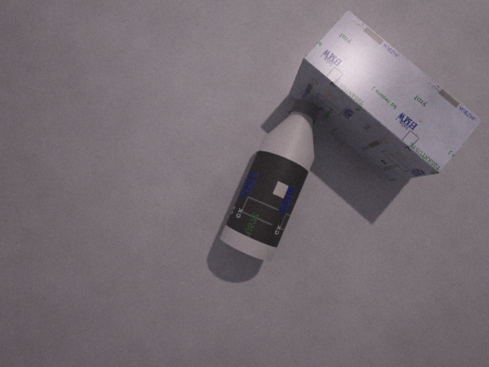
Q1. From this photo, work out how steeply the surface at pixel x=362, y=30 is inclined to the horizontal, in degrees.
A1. ~0°.

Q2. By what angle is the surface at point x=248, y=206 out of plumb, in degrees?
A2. ~59°.

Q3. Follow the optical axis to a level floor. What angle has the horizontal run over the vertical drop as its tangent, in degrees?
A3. ~4°.

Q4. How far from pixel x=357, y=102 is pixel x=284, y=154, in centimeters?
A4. ~7.9 centimetres.

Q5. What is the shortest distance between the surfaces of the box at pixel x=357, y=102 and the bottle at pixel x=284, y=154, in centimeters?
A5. ~0.5 centimetres.

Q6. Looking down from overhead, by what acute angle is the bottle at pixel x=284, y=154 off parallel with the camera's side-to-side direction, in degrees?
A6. ~67°.

